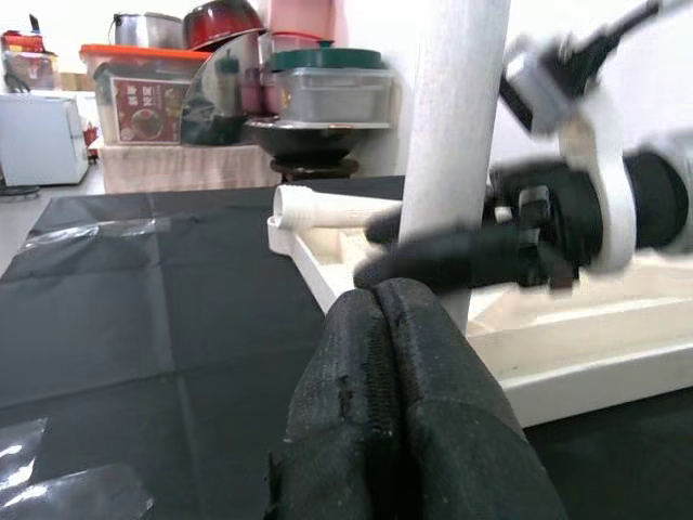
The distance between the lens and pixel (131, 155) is 114.3 cm.
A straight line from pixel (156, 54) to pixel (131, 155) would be 26.7 cm long.
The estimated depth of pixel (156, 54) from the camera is 113.0 cm.
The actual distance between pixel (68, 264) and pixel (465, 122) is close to 43.2 cm.
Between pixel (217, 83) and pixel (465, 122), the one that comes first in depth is pixel (465, 122).
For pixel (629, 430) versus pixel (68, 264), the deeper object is pixel (68, 264).
